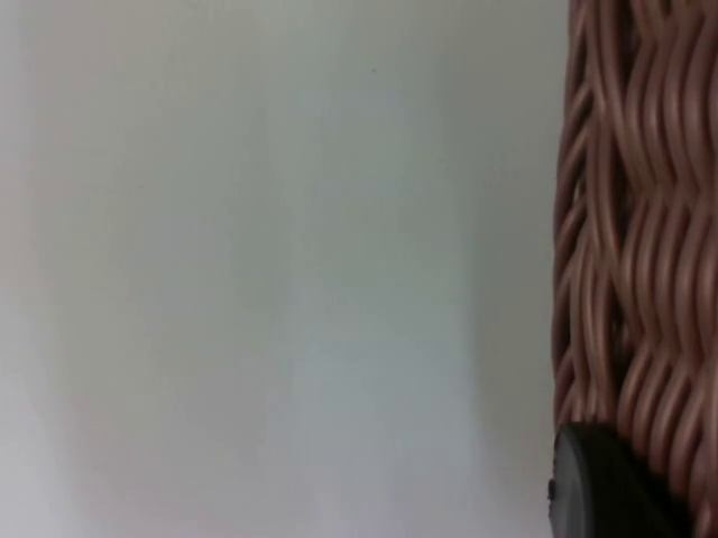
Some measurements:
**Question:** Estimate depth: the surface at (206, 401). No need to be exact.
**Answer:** approx. 23 cm

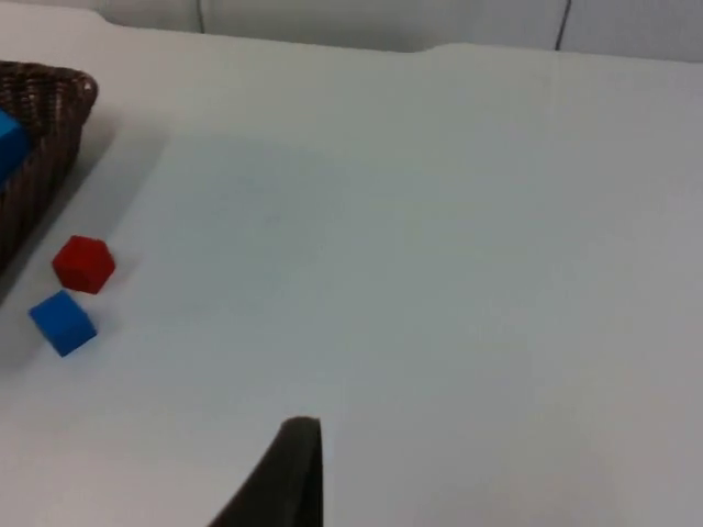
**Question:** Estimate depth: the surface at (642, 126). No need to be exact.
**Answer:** approx. 64 cm

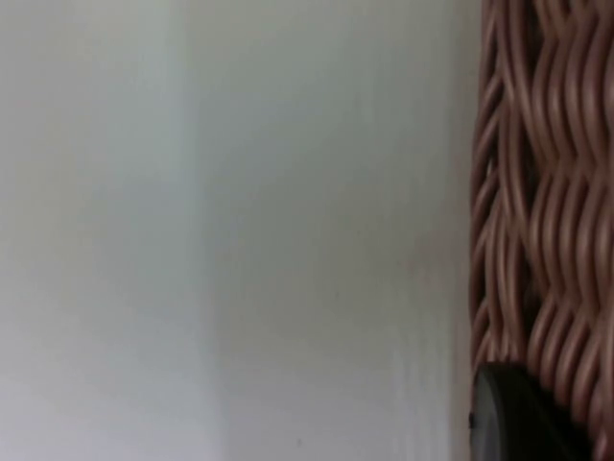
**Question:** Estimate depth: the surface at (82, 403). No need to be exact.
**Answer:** approx. 15 cm

